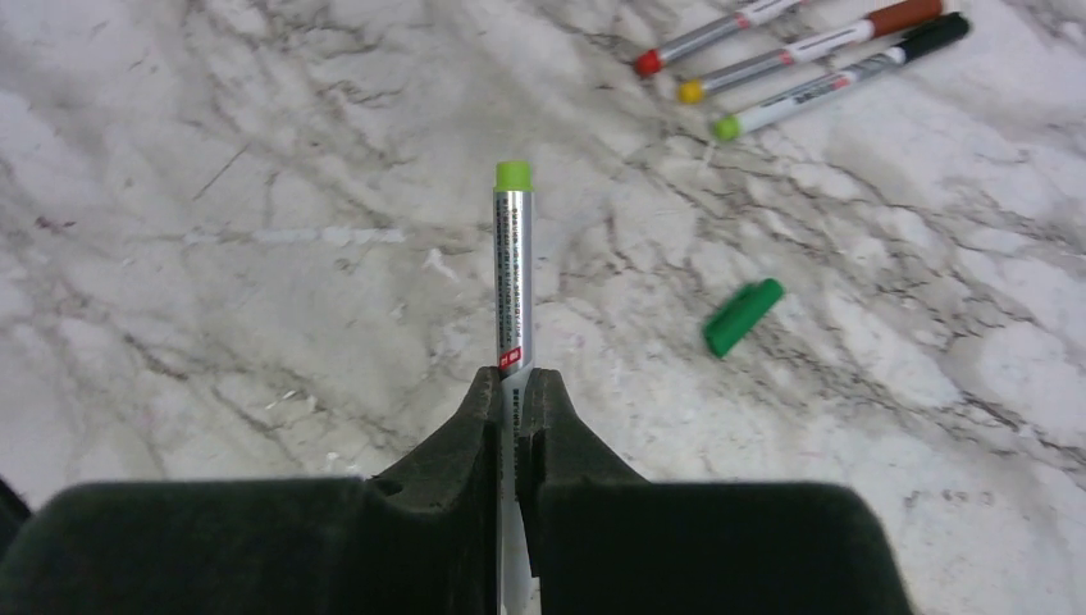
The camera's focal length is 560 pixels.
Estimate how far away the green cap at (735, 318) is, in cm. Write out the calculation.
Physical span ≈ 4.1 cm
Edge pixels: (709, 345), (774, 280)
Apparent span = √((774 - 709)² + (345 - 280)²) = 92 px
Distance = focal length · physical span / apparent span = 560 · 4.1 / 92 = 25.0 cm
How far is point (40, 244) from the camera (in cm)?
22.1
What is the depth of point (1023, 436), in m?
0.250
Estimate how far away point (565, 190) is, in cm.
24.5
